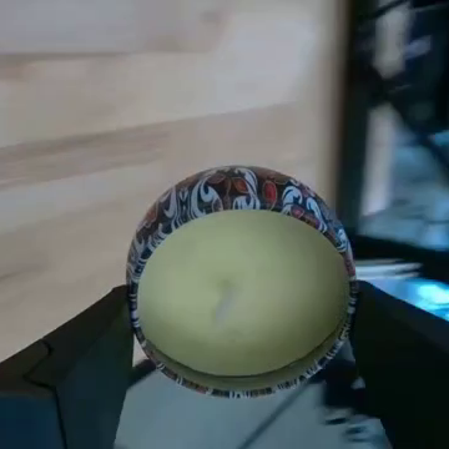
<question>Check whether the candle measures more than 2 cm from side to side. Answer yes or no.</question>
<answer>yes</answer>
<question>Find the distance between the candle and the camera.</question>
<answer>10.6 cm</answer>
